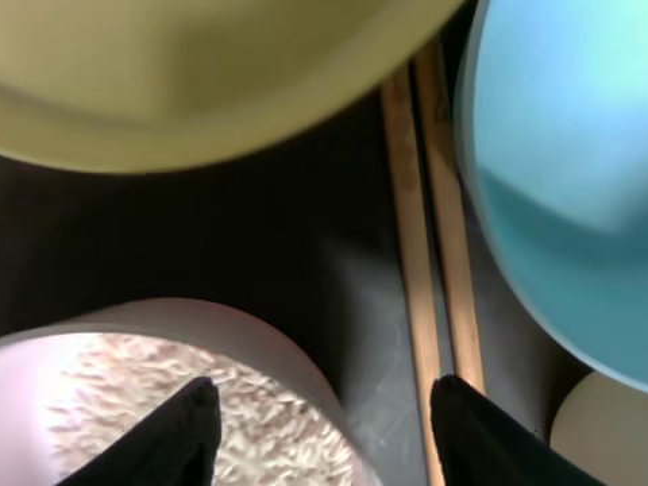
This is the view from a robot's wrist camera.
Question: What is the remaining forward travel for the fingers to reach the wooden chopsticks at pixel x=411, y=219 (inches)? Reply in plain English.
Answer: Along the tool axis, the wooden chopsticks at pixel x=411, y=219 sits beyond the tool tip by 1.7 inches.

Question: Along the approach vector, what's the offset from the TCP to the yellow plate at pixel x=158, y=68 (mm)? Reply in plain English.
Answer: Ignoring sideways offset, the yellow plate at pixel x=158, y=68 is ahead of the fingertips along the approach axis by 45 millimeters.

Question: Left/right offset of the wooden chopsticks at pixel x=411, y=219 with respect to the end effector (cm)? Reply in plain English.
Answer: To be in line with the wooden chopsticks at pixel x=411, y=219, the fingertips should slide 2.6 centimeters to the right.

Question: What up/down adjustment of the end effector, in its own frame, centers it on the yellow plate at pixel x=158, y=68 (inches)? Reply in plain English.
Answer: For the arm to point straight at the yellow plate at pixel x=158, y=68, its up/down shift in the tool frame is 2.5 inches up.

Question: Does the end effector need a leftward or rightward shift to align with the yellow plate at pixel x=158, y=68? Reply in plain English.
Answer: Relative to the end effector, the yellow plate at pixel x=158, y=68 falls on the left.

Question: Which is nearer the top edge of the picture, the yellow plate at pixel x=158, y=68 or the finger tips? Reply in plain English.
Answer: The yellow plate at pixel x=158, y=68 is nearer the top of the picture than the finger tips.

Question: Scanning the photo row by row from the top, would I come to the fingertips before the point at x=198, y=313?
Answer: No.

